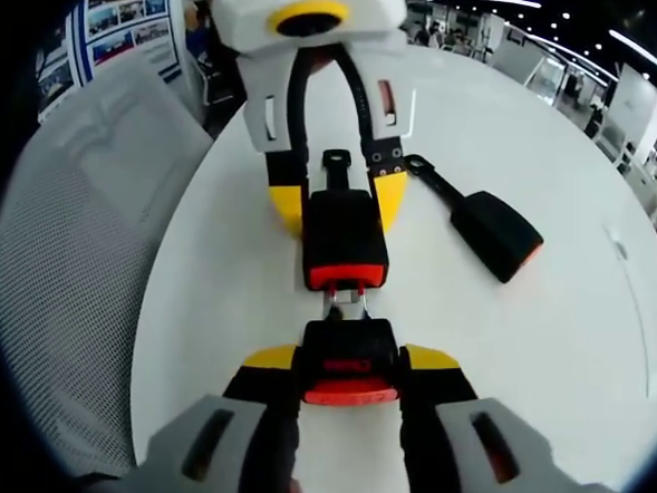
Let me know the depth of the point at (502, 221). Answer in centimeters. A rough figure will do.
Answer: about 14 cm
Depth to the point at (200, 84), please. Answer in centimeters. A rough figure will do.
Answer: about 168 cm
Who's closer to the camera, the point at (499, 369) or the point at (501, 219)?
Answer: the point at (499, 369)
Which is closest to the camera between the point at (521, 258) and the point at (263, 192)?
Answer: the point at (521, 258)
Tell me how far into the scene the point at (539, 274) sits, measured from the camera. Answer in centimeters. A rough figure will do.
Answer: about 14 cm
